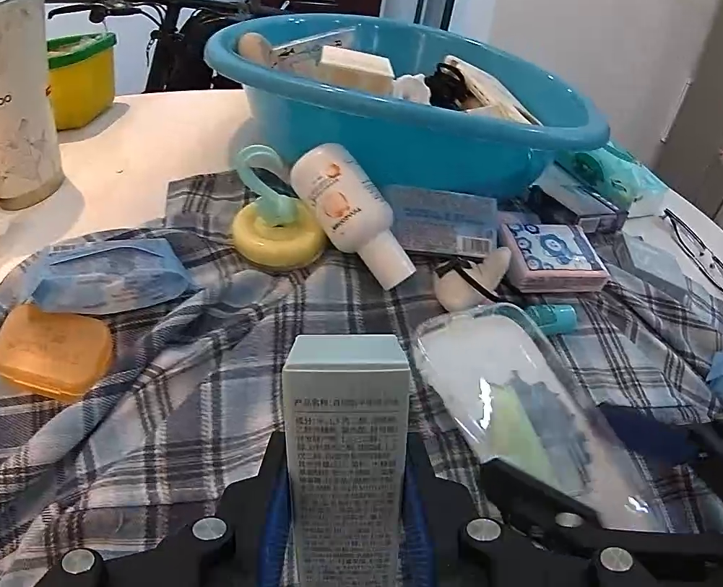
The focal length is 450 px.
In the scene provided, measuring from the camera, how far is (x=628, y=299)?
0.28 m

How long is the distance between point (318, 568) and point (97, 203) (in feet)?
0.98

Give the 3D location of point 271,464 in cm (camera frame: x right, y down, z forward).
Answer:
(-2.1, 4.0, 9.8)

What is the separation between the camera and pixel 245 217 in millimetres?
258

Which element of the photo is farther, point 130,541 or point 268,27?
point 268,27

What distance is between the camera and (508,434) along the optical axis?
19.0 cm

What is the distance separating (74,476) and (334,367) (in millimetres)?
133

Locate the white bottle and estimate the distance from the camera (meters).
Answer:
(347, 211), 0.235 meters

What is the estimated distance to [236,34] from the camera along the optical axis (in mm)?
324

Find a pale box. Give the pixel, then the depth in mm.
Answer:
(347, 479), 99 mm

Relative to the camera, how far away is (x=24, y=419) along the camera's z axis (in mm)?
156

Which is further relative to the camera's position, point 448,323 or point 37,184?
point 37,184

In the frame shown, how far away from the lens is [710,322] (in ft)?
0.99

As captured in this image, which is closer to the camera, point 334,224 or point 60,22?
point 334,224

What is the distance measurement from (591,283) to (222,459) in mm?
250

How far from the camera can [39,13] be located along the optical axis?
0.20 metres

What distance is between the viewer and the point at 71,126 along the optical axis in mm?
367

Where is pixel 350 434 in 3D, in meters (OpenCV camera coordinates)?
(-0.002, 0.033, 0.099)

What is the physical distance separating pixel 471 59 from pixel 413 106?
11.80 inches

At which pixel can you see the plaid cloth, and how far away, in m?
(73, 479), 0.142 m
